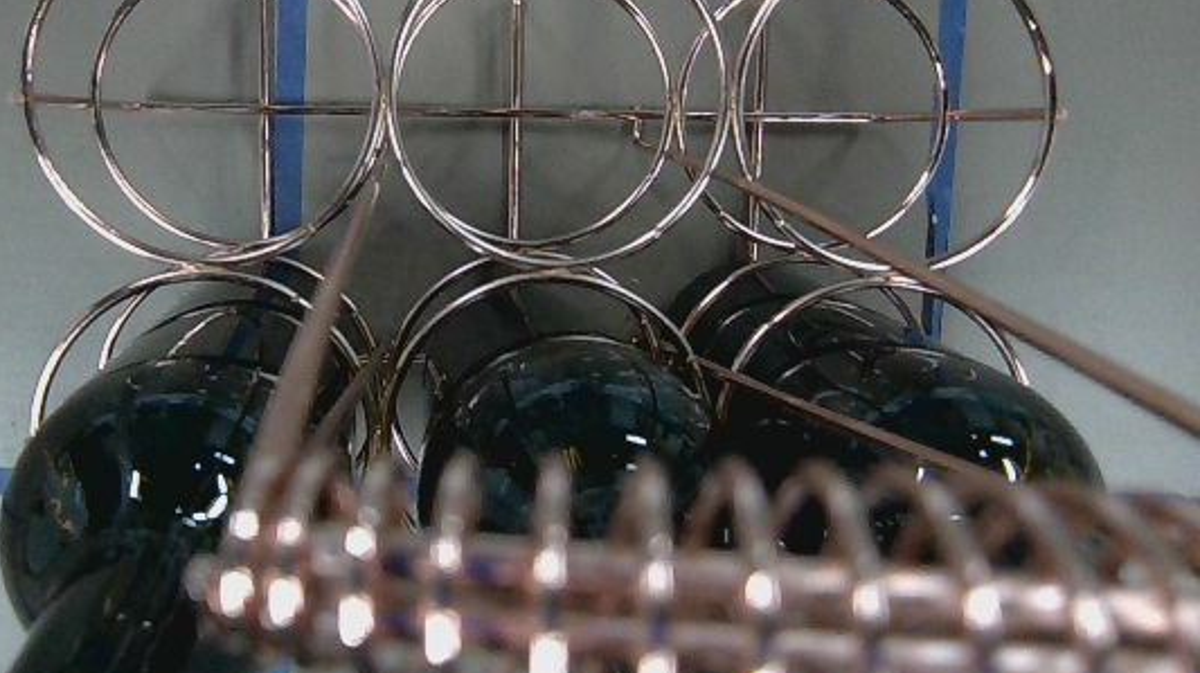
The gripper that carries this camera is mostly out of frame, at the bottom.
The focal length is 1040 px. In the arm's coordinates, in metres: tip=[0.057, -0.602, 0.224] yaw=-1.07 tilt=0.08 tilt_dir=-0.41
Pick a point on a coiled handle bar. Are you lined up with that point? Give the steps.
Coiled handle bar: at (660, 602)
Going straight down, the gripper lands at: (563, 658)
Offset right in the picture ≈ 0.009 m
Offset up in the picture ≈ 0.020 m
Picture right, in the arm's axes = (cos(yaw), sin(yaw)) = (cos(-1.07), sin(-1.07)) = (0.480, -0.877)
Picture up, in the arm's axes = (-sin(yaw), cos(yaw)) = (0.877, 0.480)
Move = offset right × picture right + offset up × picture up = 0.009 × (0.480, -0.877) + 0.020 × (0.877, 0.480) = (0.022, 0.002) m
New position = tip + move = (0.057, -0.602) + (0.022, 0.002) = (0.079, -0.600) m
Length of the move = √(0.022² + 0.002²) = 0.022 m
Lined up (within 0.02 m)? 0.022 ≥ 0.02, so no
